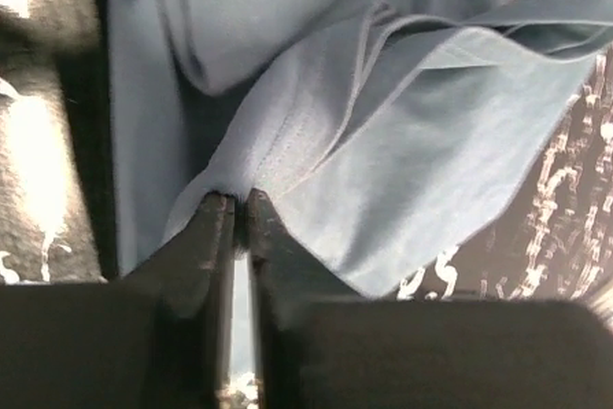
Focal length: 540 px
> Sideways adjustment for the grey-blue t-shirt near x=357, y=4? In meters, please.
Right 0.047 meters.
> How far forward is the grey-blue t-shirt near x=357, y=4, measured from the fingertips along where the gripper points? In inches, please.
Roughly 4.1 inches.
